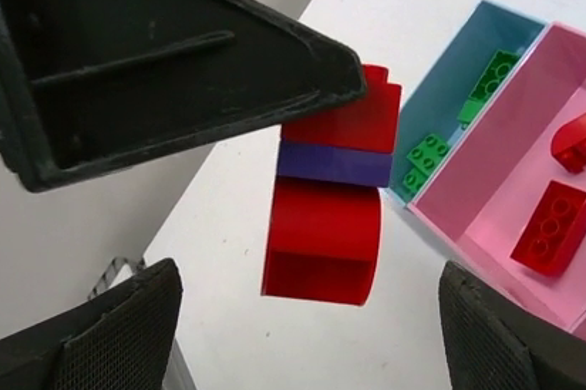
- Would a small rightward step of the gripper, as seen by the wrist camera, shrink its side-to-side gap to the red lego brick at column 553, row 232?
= yes
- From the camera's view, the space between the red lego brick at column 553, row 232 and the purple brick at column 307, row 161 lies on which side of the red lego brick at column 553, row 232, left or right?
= left
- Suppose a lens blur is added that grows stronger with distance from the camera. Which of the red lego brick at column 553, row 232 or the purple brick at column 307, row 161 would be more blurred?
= the red lego brick
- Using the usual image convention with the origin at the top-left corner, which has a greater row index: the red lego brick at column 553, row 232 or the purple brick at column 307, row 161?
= the red lego brick
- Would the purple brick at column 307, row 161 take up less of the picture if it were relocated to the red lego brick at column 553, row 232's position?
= yes
